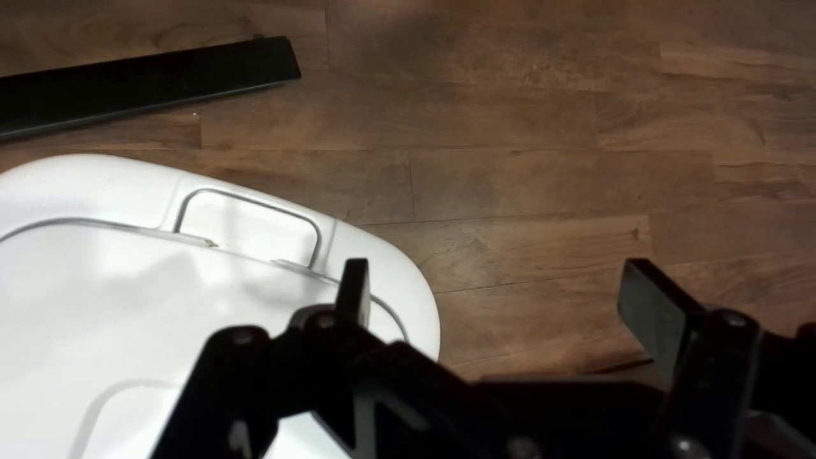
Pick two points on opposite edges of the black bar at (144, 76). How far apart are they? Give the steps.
Real span ≈ 8.3 cm
Edge pixels: (141, 57), (151, 109)
Span in the image = √((151 - 141)² + (109 - 57)²) = 53 px
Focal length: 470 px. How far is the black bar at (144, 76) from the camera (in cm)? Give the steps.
Distance = focal length × real span / span in the image = 470 × 8.3 / 53 = 73.6 cm
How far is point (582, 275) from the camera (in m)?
1.106
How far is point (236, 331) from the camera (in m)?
0.106
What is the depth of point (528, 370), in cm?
103.6
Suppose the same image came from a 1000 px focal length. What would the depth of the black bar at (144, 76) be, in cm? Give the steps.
Distance = focal length × real span / span in the image = 1000 × 8.3 / 53 = 156.6 cm
